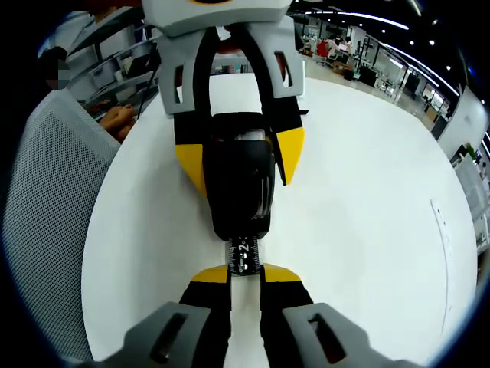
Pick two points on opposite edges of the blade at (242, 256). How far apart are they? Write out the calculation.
Physical size ≈ 2.1 cm
Edges: (231, 257), (258, 255)
Apparent size = √((258 - 231)² + (257 - 255)²) = 27 px
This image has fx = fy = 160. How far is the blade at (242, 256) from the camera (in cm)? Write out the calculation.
Distance = focal length × physical size / apparent size = 160 × 2.1 / 27 = 12.4 cm
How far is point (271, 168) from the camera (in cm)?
9.2
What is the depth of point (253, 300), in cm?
10.9
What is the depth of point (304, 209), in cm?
15.3
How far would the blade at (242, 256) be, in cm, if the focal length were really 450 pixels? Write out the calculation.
Distance = focal length × physical size / apparent size = 450 × 2.1 / 27 = 35.0 cm
